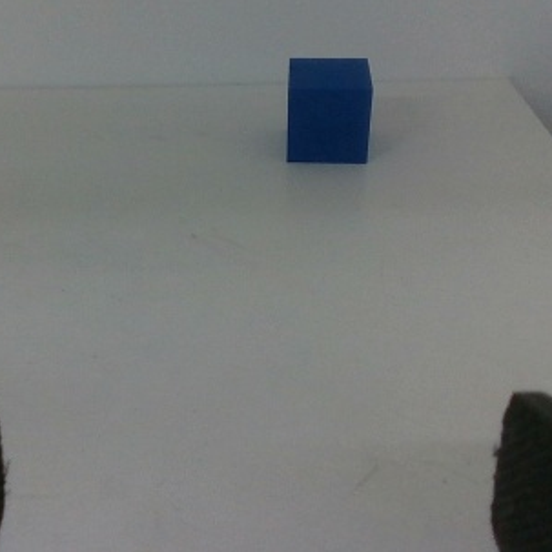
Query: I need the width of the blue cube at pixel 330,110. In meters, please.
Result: Roughly 0.049 m.
